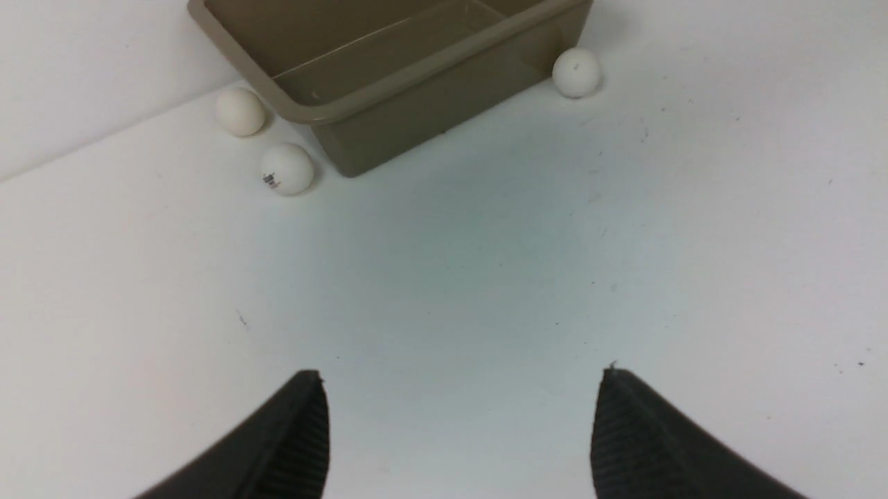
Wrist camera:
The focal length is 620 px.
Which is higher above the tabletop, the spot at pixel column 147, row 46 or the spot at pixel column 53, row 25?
the spot at pixel column 53, row 25
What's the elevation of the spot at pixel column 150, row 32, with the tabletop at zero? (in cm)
about 6.7 cm
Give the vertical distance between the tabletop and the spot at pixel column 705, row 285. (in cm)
about 0.0 cm
